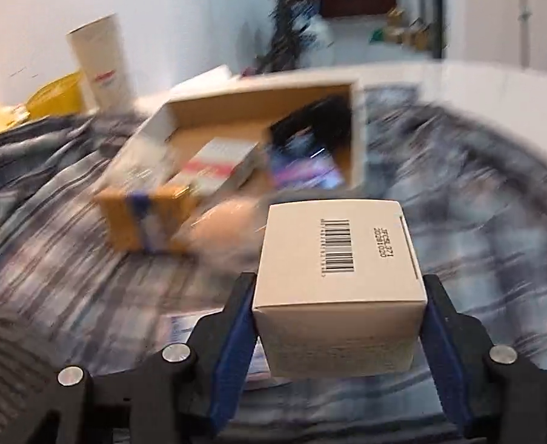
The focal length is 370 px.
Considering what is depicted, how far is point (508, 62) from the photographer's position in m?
1.22

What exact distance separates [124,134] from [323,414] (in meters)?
0.41

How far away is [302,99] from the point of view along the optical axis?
399mm

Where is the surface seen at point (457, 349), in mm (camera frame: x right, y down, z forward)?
(40, 30, 74)

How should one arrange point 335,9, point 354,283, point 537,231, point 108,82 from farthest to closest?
point 335,9 > point 108,82 > point 537,231 > point 354,283

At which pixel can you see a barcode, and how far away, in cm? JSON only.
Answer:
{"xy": [343, 267], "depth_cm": 11.1}

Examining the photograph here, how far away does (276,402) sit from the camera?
0.19m

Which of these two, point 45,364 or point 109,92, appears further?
point 109,92

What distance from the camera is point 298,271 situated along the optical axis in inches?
4.42

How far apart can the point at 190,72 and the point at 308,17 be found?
143.7cm

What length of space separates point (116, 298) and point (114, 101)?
1.208 ft

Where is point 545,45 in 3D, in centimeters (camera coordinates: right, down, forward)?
(112.3, -73.2, 112.3)

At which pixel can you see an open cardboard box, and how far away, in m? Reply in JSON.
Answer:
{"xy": [264, 103], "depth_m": 0.413}

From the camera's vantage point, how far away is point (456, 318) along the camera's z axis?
8.5 centimetres

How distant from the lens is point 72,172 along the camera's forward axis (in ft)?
1.37

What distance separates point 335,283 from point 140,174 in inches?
10.64

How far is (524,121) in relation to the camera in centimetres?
35.1

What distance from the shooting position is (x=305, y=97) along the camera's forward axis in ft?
1.30

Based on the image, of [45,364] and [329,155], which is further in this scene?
[329,155]

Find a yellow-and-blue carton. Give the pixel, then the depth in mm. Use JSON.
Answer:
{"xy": [149, 215], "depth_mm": 275}
